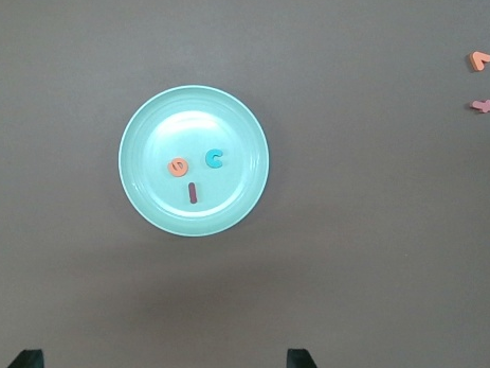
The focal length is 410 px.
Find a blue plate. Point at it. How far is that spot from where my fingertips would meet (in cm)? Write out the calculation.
Where the fingertips would meet: pixel (167, 358), depth ≈ 16.4 cm
Blue plate: pixel (195, 128), depth ≈ 55.0 cm
Forward = object depth - fingertip depth = 55.0 - 16.4 = 38.6 cm
Right of the fingertips ≈ 1.4 cm
Down from the fingertips ≈ -16.1 cm
Distance = sqrt(forward^2 + right^2 + down^2) = sqrt(38.6^2 + 1.4^2 + (-16.1)^2) = 41.8 cm
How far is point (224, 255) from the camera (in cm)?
58.1
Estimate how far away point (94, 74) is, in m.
0.55
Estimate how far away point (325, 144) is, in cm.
56.0
